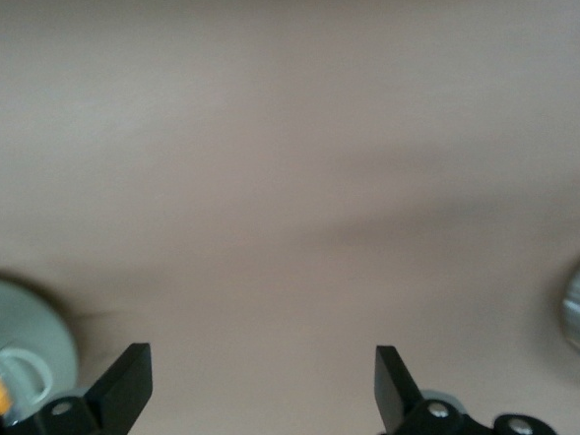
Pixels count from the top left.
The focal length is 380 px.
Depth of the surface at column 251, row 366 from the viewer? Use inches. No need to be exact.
about 22 in
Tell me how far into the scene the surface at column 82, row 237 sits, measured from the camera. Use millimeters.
about 511 mm
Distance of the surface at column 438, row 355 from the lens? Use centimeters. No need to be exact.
about 57 cm
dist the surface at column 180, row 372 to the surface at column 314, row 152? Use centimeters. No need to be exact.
about 38 cm
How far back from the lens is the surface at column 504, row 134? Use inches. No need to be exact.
about 20 in
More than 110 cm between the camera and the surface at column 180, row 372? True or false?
false
